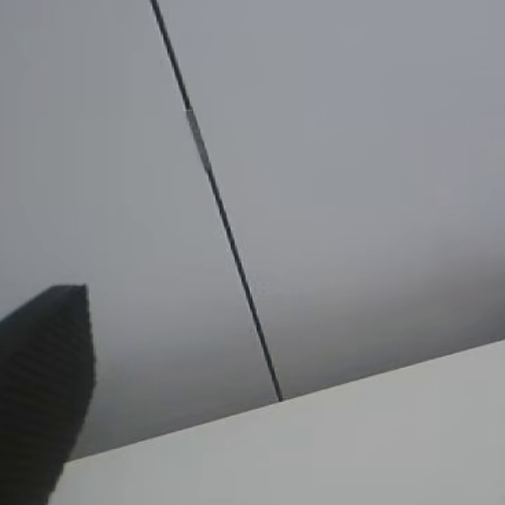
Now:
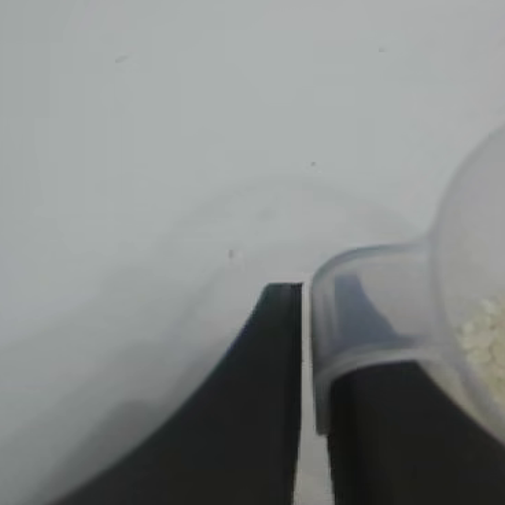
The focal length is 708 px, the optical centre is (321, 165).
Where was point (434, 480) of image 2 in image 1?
on the gripper
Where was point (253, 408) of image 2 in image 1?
on the gripper
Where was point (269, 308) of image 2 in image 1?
on the gripper
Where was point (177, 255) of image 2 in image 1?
out of view
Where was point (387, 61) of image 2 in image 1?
out of view
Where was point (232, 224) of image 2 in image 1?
out of view
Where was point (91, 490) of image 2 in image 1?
on the gripper
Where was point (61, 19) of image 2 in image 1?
out of view
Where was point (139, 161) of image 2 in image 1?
out of view
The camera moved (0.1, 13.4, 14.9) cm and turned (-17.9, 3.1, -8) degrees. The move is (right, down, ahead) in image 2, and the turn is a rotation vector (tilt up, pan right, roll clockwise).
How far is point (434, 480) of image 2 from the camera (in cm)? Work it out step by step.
In image 1: it moves with the camera, so can't triangulate
Depth by eye ≈ 6.5 cm
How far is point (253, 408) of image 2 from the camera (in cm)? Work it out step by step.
In image 1: it moves with the camera, so can't triangulate
Depth by eye ≈ 8.1 cm
